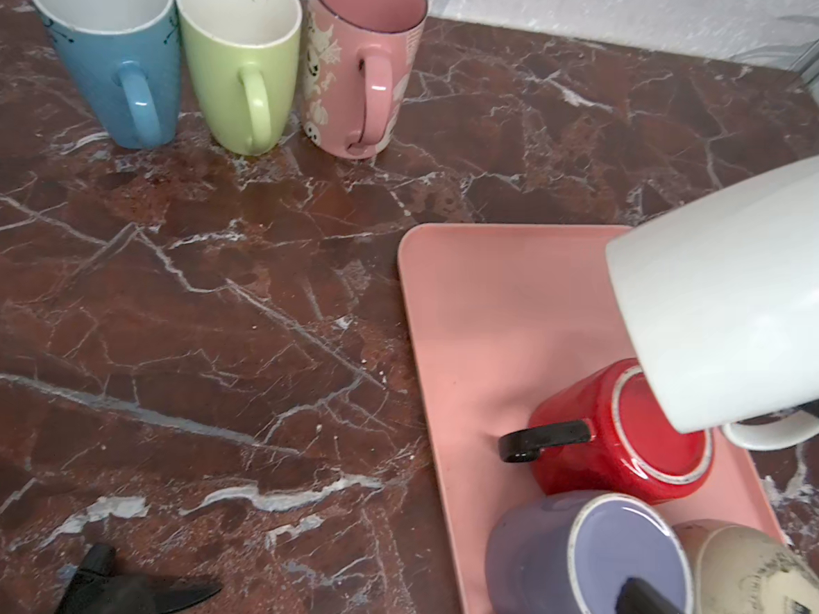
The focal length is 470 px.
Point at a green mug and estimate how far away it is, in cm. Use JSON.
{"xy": [241, 12], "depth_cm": 35.6}
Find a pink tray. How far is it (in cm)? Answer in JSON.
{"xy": [509, 293], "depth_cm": 40.4}
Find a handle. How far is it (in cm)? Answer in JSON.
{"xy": [134, 84], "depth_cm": 29.0}
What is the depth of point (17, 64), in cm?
38.1
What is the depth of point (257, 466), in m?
0.305
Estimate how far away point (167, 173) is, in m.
0.375
